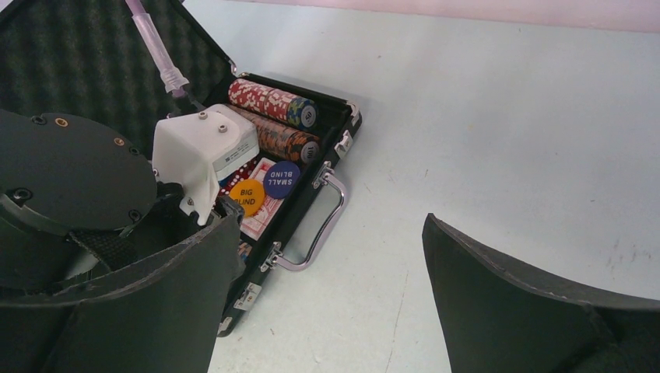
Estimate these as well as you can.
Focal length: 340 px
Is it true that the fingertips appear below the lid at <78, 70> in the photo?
yes
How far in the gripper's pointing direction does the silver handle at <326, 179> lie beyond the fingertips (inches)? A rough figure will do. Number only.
6
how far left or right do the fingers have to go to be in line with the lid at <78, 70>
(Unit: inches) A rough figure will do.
left: 11
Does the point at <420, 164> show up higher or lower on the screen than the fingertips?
higher
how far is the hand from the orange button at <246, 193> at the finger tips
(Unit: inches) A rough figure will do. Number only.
10
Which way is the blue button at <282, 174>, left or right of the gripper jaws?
left
